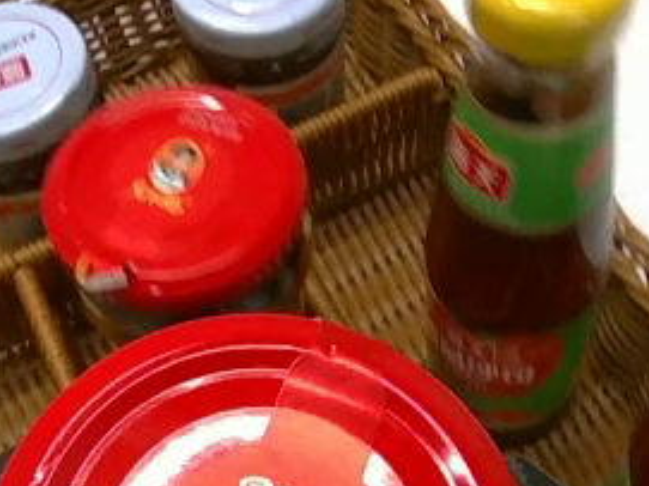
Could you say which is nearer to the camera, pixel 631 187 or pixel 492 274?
pixel 492 274

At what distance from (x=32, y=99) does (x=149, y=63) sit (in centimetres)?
13.8

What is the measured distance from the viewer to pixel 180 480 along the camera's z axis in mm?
104

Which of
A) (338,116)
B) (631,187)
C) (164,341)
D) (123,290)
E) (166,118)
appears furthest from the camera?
(631,187)

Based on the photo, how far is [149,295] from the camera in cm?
21.7

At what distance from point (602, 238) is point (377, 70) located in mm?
194

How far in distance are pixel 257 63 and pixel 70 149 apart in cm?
10.8

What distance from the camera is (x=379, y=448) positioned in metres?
0.107

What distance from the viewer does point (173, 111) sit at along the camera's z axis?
0.245m

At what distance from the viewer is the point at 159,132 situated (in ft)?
0.792

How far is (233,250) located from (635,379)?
17.3cm

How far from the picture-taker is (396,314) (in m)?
0.369

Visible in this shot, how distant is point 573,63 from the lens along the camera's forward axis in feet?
0.639

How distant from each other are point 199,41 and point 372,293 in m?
0.116

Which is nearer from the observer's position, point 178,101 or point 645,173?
point 178,101

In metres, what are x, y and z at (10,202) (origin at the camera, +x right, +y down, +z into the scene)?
(-0.107, -0.014, 0.322)

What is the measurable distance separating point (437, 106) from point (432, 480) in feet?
0.925

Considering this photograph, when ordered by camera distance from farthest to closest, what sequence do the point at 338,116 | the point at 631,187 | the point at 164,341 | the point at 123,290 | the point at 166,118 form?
the point at 631,187 > the point at 338,116 > the point at 166,118 > the point at 123,290 > the point at 164,341

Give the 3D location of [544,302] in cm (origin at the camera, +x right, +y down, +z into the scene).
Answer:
(5.9, 1.6, 25.3)

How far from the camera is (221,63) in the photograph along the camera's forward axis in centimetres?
33.8

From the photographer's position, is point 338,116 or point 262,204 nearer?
point 262,204

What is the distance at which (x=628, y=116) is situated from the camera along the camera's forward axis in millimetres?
427

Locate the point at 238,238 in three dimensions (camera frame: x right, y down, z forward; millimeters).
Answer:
(-20, -1, 223)
